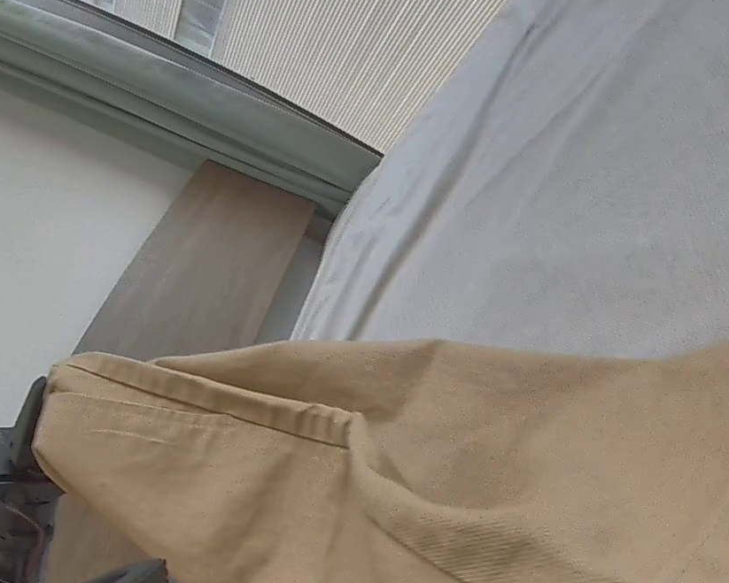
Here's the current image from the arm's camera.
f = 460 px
viewer distance to the surface at x=279, y=232: 138 centimetres
depth reading for the surface at x=238, y=202: 138 centimetres
closer: the surface at x=550, y=258 or the surface at x=101, y=275: The surface at x=550, y=258
more remote of the surface at x=663, y=374 and the surface at x=34, y=504: The surface at x=34, y=504
the surface at x=152, y=150 camera depth: 142 centimetres
